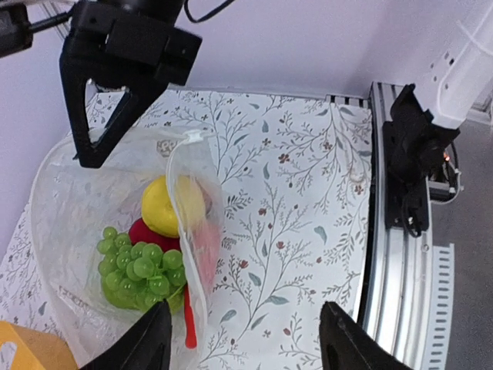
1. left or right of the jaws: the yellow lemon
Left
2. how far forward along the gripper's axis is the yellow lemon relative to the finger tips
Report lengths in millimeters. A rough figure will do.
161 millimeters
